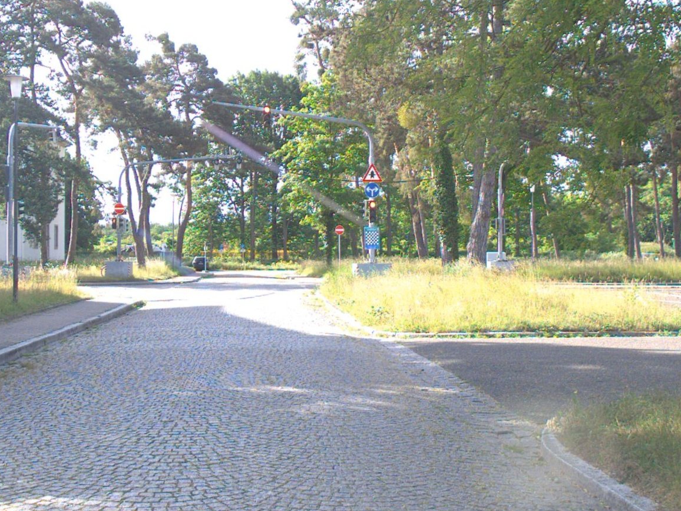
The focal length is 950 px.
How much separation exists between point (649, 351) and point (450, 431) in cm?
718

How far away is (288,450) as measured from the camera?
7508 mm

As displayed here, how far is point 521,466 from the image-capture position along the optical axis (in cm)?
739

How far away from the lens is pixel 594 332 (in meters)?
18.9

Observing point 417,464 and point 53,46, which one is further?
point 53,46

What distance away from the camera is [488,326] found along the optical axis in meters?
19.0

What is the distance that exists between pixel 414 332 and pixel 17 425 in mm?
11293

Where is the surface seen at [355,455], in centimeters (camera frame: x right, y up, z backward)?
(11, -148, -739)

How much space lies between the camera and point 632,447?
6962 millimetres

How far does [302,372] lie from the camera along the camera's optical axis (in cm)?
1236

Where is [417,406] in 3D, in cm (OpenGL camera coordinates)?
(80, -149, -991)

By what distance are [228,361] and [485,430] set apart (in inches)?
214

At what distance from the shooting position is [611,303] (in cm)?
2046

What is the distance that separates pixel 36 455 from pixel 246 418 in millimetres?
2148

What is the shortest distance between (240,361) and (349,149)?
55.5 m

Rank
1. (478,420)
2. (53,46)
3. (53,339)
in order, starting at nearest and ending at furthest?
(478,420) < (53,339) < (53,46)

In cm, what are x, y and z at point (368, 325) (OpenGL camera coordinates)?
(62, -146, -2104)

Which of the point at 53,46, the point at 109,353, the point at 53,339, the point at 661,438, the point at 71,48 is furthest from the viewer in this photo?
the point at 71,48

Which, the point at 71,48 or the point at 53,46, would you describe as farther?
the point at 71,48

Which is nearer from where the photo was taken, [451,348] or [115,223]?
[451,348]

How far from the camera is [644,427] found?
7525 mm

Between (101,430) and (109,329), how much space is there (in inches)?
486

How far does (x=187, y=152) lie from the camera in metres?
62.0
